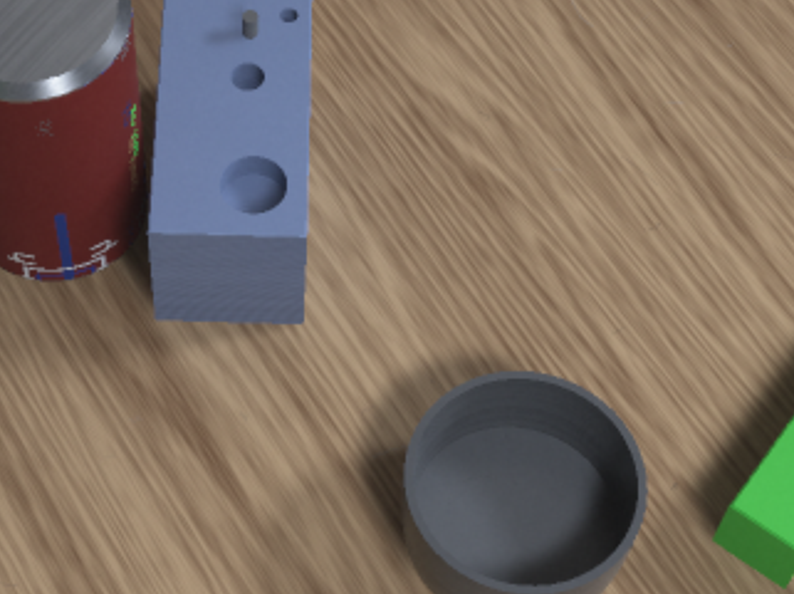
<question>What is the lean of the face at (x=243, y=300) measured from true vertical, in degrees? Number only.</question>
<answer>0</answer>
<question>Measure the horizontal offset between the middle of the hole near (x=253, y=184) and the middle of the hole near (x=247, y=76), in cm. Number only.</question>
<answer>4.3</answer>
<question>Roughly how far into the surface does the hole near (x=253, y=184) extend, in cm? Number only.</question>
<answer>1.2</answer>
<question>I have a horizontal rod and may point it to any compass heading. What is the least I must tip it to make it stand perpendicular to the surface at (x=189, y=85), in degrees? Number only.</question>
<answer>90</answer>
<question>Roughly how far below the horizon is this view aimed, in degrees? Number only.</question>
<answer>61</answer>
